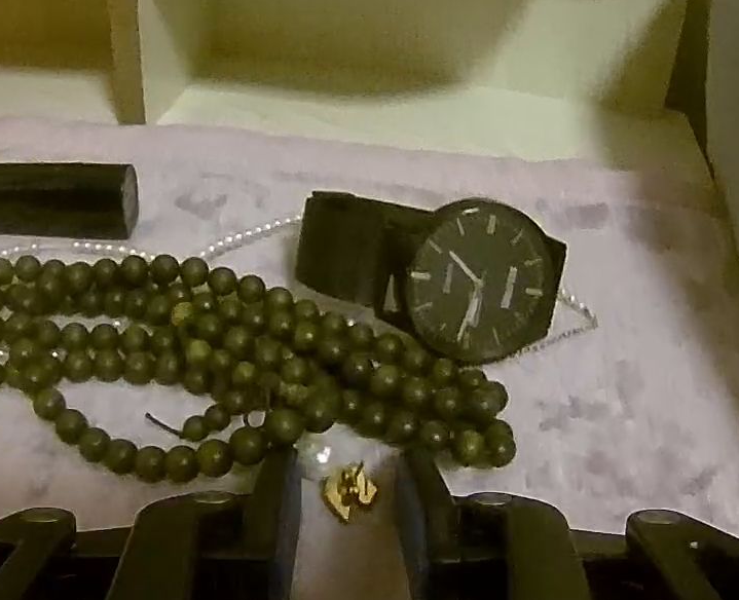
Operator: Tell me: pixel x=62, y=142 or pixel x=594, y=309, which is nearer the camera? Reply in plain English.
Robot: Pixel x=594, y=309 is closer.
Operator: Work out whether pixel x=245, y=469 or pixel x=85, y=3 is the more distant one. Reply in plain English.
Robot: Pixel x=85, y=3 is further.
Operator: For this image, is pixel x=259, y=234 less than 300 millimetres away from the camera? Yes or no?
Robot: yes
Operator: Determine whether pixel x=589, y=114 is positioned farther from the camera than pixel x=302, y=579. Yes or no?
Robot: yes
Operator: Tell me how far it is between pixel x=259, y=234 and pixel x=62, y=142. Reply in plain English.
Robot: Around 100 millimetres, point to point.
